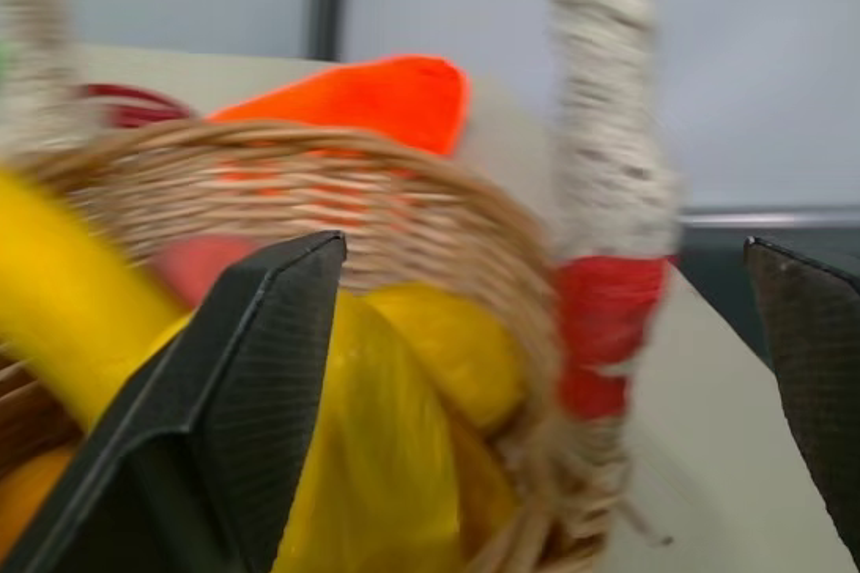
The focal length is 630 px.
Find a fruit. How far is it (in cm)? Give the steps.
Pixel: (468, 354)
Edges: (411, 283), (513, 412)
Apparent size = √((513 − 411)² + (412 − 283)²) = 164 px
Actual size ≈ 5.4 cm
Distance = focal length × actual size ÷ apparent size = 630 × 5.4 ÷ 164 = 20.7 cm
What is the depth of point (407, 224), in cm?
24.1
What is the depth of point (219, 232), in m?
0.23
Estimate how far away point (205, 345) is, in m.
0.06
